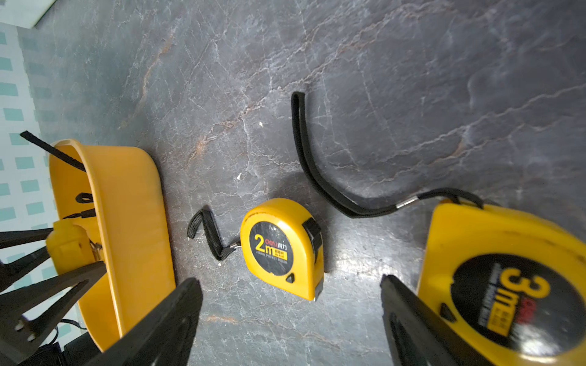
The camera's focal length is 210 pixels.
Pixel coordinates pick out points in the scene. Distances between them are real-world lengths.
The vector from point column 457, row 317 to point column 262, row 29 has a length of 18.7 cm.
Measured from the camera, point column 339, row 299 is 14.4 cm away.
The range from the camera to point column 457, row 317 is 8.6 cm.
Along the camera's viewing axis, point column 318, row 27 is 12.4 cm out.
